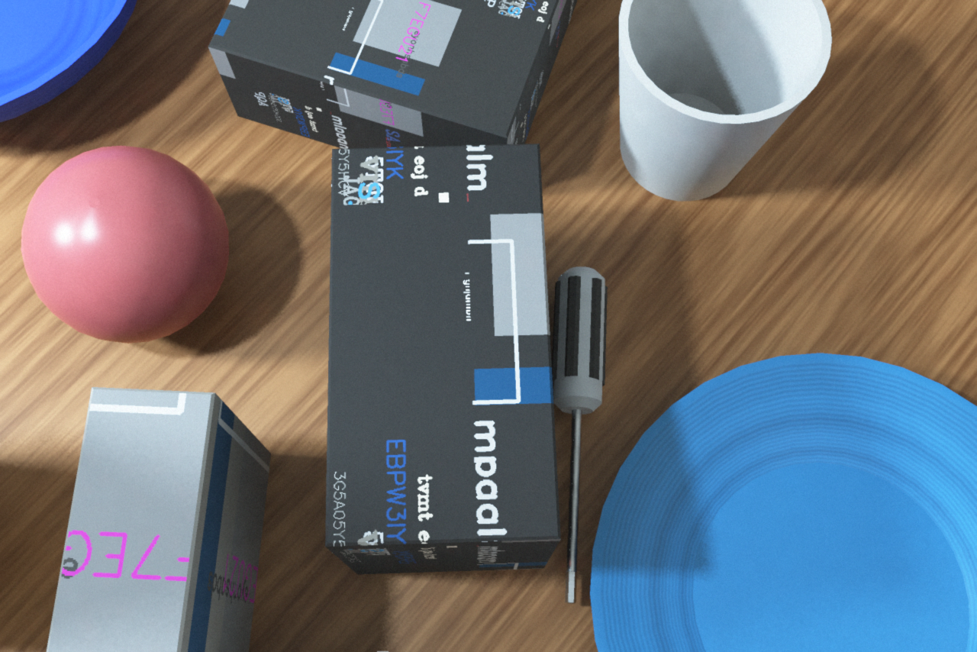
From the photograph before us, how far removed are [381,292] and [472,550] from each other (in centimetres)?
7.9

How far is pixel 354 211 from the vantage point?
31.1cm

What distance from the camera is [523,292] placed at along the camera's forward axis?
30.4 cm

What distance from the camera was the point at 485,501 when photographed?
284 mm

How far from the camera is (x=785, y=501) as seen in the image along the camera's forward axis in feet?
1.185

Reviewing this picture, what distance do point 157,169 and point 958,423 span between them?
0.281m

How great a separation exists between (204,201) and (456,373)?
0.373ft

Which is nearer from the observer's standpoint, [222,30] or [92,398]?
[92,398]

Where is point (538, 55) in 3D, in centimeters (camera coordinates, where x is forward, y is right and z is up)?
(36.6, 1.7, 9.4)

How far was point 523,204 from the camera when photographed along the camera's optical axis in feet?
1.025

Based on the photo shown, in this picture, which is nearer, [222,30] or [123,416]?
[123,416]

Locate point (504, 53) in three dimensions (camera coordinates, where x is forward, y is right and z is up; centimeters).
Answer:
(36.5, 0.5, 9.4)

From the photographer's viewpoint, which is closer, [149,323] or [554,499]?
[554,499]

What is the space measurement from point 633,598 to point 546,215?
5.71 inches

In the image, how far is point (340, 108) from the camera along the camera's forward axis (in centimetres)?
37.5

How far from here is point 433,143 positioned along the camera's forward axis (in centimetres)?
37.7

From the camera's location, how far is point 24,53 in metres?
0.415

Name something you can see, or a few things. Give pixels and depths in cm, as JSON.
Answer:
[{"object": "box", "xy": [440, 362], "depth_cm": 29.7}, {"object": "ball", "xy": [125, 244], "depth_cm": 32.6}]
